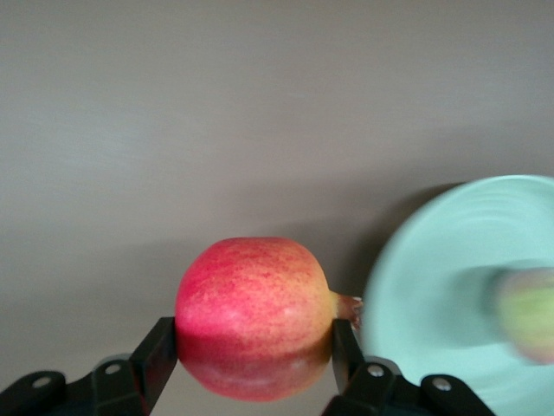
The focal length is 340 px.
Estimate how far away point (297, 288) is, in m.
0.13
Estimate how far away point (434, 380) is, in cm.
10.2
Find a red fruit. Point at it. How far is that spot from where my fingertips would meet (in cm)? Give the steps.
Where the fingertips would meet: at (257, 331), depth ≈ 16.4 cm
Red fruit: at (256, 305), depth ≈ 12.4 cm
Forward = object depth − fingertip depth = 12.4 − 16.4 = -4.0 cm
Right of the fingertips ≈ 0.2 cm
Down from the fingertips ≈ -2.4 cm
Distance = √(forward² + right² + down²) = √((-4.0)² + 0.2² + (-2.4)²) = 4.7 cm
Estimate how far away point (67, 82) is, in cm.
25.6
